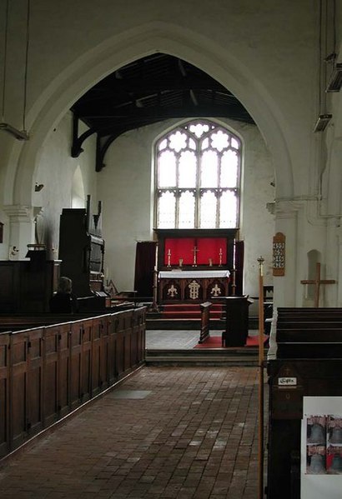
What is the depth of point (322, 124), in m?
10.086
